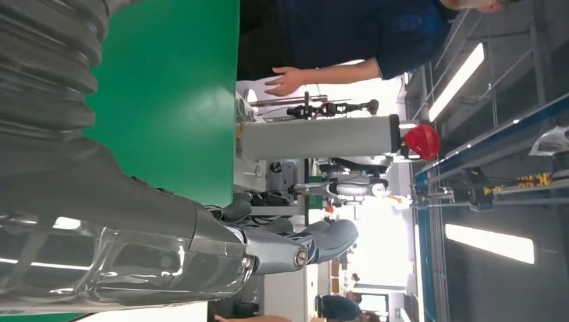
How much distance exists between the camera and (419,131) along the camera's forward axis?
5.716 feet

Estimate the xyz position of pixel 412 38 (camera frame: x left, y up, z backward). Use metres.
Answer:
(-0.441, 0.432, -0.978)

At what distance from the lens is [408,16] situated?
3.120ft

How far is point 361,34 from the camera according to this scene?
3.262ft

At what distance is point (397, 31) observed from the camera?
0.970 metres

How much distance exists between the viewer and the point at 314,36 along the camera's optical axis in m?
1.014

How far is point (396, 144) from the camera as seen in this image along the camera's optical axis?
4.443 feet

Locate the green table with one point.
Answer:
(174,88)

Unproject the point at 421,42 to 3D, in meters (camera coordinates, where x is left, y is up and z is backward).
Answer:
(-0.475, 0.422, -0.987)

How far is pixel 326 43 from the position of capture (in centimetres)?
102.0

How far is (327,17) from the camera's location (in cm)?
98.1
